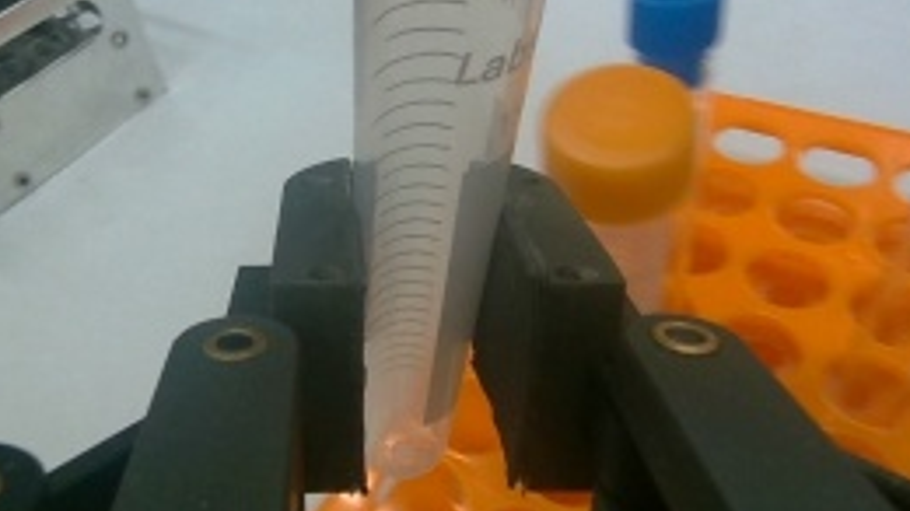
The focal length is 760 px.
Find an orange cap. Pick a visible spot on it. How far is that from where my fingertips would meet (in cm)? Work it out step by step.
Where the fingertips would meet: at (419, 292), depth ≈ 11.2 cm
Orange cap: at (621, 113), depth ≈ 10.0 cm
Ahead = object depth − fingertip depth = 10.0 − 11.2 = -1.2 cm
Right of the fingertips ≈ 2.6 cm
Down from the fingertips ≈ -2.5 cm
Straight-line distance = √(ahead² + right² + down²) = √((-1.2)² + 2.6² + (-2.5)²) = 3.8 cm
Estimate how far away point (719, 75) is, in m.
0.308
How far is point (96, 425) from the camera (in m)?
0.241
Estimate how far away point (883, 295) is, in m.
0.144
